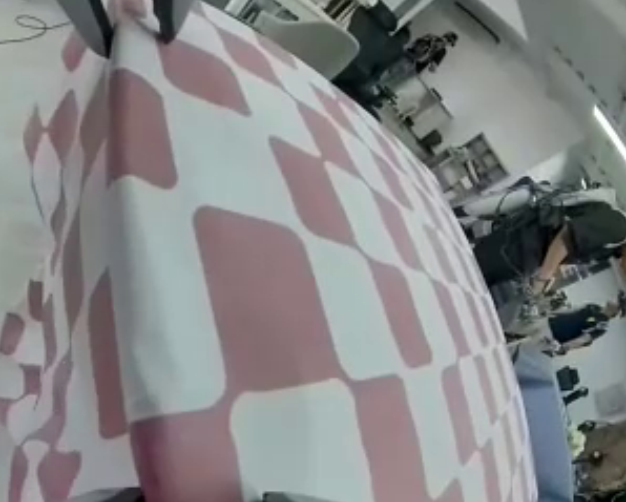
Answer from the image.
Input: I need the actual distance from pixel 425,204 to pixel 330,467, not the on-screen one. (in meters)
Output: 0.453 meters.
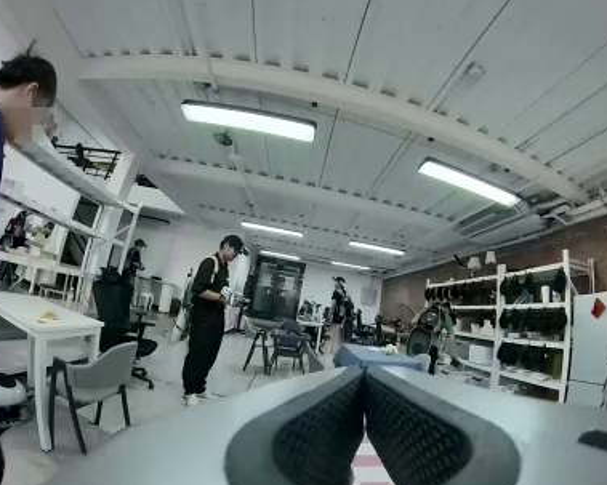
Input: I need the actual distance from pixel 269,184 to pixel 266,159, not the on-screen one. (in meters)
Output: 0.479 meters.
